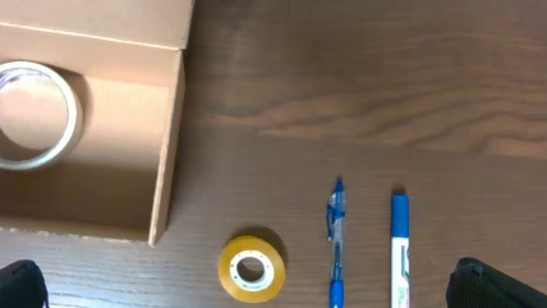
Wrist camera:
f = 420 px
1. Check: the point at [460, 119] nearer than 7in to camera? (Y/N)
N.
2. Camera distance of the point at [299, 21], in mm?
I'd estimate 401mm.
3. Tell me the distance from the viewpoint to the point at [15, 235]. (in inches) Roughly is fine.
About 13in from the camera.
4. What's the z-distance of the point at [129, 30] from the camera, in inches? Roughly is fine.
About 11in.
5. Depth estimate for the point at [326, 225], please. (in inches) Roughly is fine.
Around 15in.
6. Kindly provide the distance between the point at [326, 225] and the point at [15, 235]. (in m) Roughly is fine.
That's roughly 0.27m.
